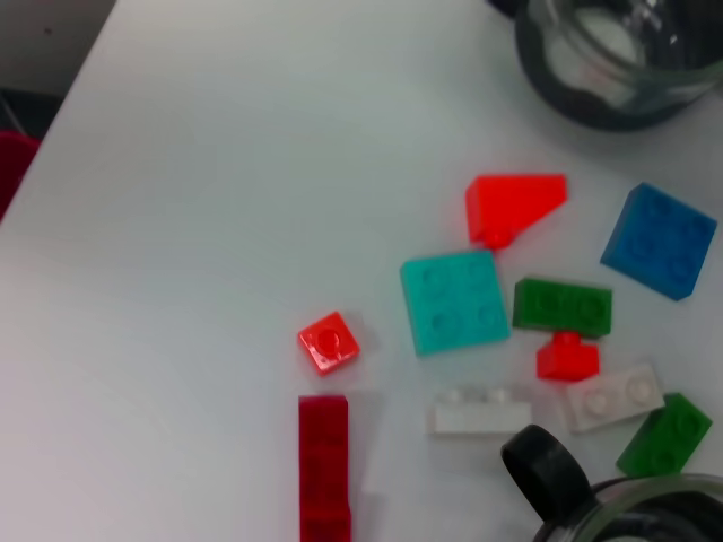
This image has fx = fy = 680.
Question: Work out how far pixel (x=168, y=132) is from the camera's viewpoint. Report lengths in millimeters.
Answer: Roughly 238 mm.

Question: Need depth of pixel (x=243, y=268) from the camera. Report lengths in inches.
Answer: Depth: 9.1 in.

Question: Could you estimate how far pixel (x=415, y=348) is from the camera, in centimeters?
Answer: 23.0 cm, roughly.

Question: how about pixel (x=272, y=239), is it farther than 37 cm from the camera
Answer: no

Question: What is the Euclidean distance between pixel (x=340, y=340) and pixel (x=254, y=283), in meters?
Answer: About 0.035 m, straight-line.

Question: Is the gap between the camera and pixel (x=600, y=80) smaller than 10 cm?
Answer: no

